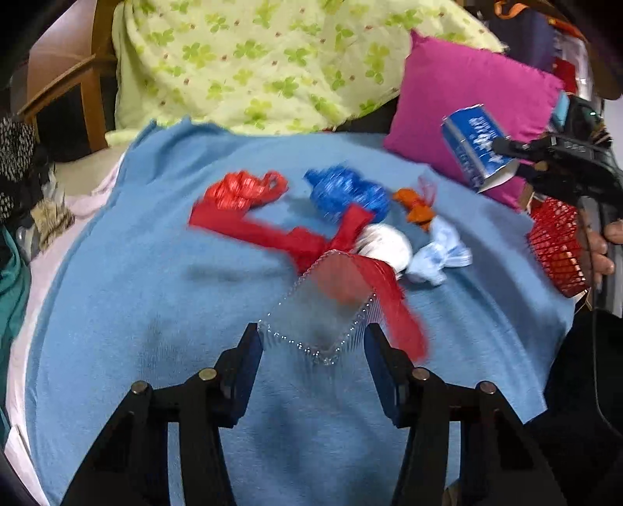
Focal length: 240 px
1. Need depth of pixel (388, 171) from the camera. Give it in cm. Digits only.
42.3
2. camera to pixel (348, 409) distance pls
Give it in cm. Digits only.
14.7
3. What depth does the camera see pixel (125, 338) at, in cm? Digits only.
16.6
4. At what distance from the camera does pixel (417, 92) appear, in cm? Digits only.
39.8
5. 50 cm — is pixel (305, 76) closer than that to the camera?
No.
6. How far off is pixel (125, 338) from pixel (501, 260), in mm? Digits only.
468
